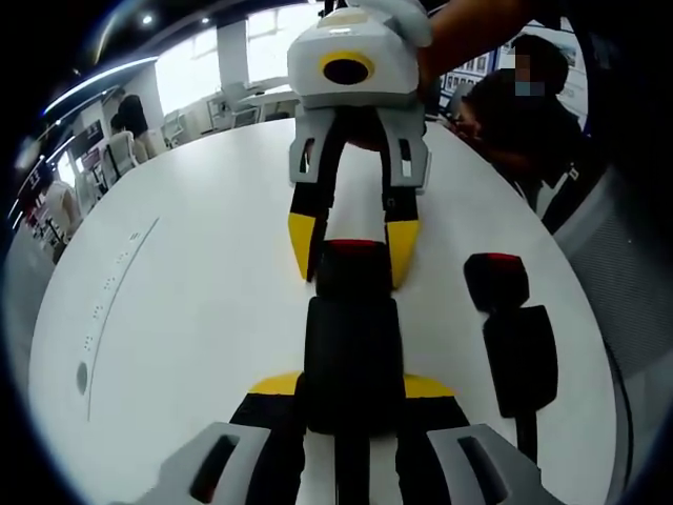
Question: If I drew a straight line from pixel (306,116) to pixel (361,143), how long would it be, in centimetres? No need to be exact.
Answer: Approx. 6 centimetres.

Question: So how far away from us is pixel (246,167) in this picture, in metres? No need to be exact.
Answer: Approx. 0.30 metres.

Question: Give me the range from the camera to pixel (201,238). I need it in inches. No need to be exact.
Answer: Approx. 8 inches.

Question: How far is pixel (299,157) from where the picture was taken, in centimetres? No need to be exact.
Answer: Approx. 14 centimetres.

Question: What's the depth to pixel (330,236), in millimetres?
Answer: Approx. 198 millimetres.

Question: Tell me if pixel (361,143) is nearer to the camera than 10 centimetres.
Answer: No.

